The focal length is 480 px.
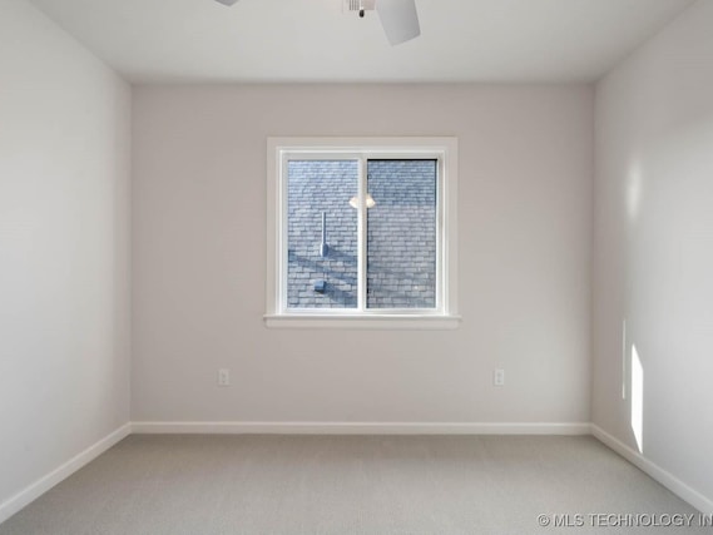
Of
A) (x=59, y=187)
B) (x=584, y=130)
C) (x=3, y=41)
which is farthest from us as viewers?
(x=584, y=130)

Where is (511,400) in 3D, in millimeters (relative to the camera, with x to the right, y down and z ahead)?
(1119, 956, 3471)

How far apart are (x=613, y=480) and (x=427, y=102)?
2.69m

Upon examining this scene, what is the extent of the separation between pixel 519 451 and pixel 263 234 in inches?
89.9

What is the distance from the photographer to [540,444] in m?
3.28

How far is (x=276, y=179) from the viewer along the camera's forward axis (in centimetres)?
353

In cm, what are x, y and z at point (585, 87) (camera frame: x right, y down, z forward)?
(165, -130, 346)

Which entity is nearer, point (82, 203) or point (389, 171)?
point (82, 203)

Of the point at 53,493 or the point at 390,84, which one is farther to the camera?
the point at 390,84

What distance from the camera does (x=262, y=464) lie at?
295cm

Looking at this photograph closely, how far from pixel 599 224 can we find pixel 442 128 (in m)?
1.29

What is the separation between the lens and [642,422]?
284 centimetres

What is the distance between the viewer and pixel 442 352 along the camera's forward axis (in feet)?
11.4

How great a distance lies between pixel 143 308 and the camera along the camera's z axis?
11.6ft

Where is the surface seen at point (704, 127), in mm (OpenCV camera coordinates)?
(1698, -684, 2335)

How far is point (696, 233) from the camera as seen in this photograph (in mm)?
2401

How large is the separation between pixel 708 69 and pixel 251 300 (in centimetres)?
299

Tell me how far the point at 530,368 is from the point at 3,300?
320cm

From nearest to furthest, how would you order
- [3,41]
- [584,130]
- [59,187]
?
[3,41] < [59,187] < [584,130]

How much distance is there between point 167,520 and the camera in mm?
2310

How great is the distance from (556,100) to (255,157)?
2.21m

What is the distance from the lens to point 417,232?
11.9ft

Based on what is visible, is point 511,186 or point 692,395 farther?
point 511,186
